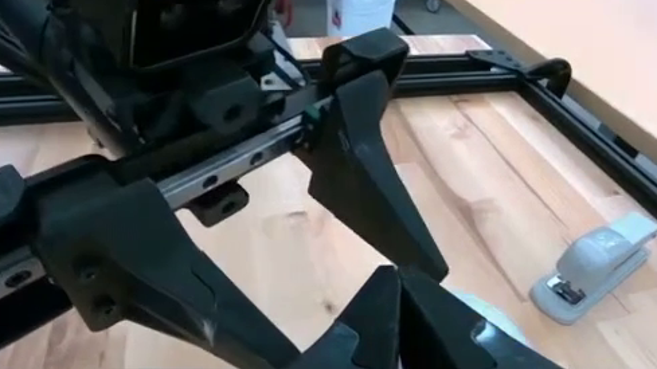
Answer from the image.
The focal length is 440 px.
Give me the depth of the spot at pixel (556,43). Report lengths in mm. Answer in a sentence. Measured from the camera, the spot at pixel (556,43) is 484 millimeters away.
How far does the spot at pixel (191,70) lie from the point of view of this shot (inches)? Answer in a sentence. The distance from the camera to the spot at pixel (191,70) is 5.8 inches.
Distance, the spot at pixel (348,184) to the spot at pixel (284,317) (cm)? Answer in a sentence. Measured point to point, the spot at pixel (348,184) and the spot at pixel (284,317) are 11.3 centimeters apart.
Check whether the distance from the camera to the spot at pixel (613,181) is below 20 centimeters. no
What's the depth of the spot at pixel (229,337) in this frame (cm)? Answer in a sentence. In this image, the depth of the spot at pixel (229,337) is roughly 11.9 centimeters.
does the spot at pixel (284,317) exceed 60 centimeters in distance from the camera no
